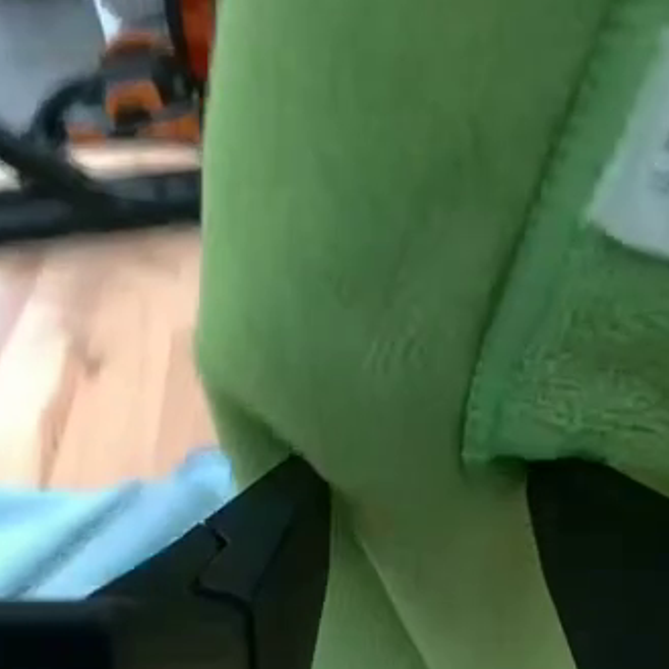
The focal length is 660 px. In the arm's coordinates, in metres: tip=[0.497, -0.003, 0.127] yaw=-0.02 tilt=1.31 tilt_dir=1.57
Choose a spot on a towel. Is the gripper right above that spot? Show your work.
Towel: at (423, 533)
Spot straight below the gripper: (428, 464)
Gap right in the picture ~ -0.002 m
Gap up in the picture ~ -0.015 m
Picture right, in the arm's axes = (cos(yaw), sin(yaw)) = (cos(-0.02), sin(-0.02)) = (1.000, -0.020)
Picture up, in the arm's axes = (-sin(yaw), cos(yaw)) = (0.020, 1.000)
Move = gap right * picture right + gap up * picture up = -0.002 * (1.000, -0.020) + (-0.015) * (0.020, 1.000) = (-0.002, -0.015) m
Target = tip + move = (0.497, -0.003) + (-0.002, -0.015) = (0.495, -0.018) m
Distance to move = sqrt((-0.002)**2 + (-0.015)**2) = 0.015 m
Lined up (within 0.02 m)? 0.015 < 0.02, so yes
